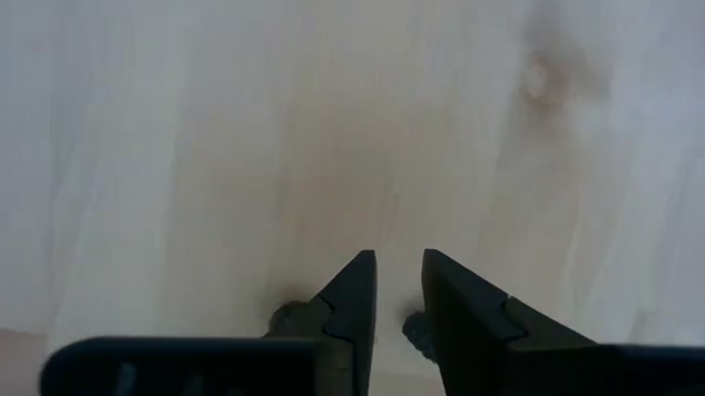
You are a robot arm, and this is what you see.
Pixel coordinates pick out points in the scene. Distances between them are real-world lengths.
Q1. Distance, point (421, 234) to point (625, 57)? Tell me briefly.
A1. Estimated: 12.6 centimeters.

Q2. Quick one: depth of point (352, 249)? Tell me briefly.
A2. About 16.8 centimeters.

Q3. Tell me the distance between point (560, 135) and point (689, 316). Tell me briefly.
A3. Roughly 13.0 centimeters.

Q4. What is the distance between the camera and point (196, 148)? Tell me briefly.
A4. 15.5 centimeters from the camera.

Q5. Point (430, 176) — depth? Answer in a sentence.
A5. I'd say 16.6 centimeters.

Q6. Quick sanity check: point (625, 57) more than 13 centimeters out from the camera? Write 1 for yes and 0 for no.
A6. 1

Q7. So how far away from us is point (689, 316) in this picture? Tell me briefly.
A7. Roughly 19.2 centimeters from the viewpoint.

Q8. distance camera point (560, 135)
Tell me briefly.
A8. 16.9 centimeters or so.

